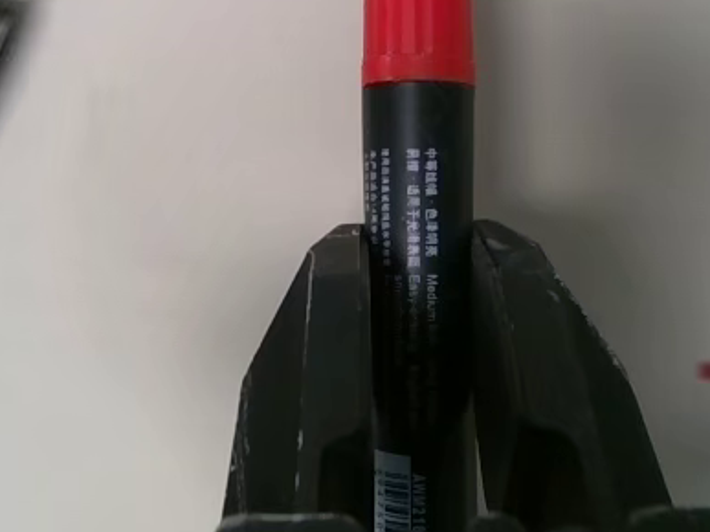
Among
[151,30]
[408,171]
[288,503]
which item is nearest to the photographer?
[288,503]

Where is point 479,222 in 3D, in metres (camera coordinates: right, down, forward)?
(0.020, -0.007, 0.118)

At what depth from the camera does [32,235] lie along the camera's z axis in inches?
5.49

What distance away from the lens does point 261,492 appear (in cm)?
7.5

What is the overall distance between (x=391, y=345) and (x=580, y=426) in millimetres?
40

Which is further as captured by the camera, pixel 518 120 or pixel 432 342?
pixel 518 120

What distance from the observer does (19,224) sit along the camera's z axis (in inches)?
5.48

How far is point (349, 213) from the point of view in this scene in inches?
5.59

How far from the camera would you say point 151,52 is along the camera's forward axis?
0.450ft

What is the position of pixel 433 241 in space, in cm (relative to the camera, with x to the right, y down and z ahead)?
(1.2, -0.4, 11.2)

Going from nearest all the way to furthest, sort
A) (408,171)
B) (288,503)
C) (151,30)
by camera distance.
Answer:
(288,503), (408,171), (151,30)

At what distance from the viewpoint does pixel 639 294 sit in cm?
14.8

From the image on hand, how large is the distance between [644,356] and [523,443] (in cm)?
8.0

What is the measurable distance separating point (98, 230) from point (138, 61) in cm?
3.3

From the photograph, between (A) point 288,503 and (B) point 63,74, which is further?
(B) point 63,74

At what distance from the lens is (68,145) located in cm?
13.8

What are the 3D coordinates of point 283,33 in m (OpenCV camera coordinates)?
(-0.014, -0.045, 0.138)

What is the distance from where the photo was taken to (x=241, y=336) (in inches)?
5.61

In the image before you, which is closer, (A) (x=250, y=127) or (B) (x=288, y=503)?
(B) (x=288, y=503)

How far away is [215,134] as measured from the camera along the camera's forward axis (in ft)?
0.455

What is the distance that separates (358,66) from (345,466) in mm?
85

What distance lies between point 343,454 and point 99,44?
0.098 meters

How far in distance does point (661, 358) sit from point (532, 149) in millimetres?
50
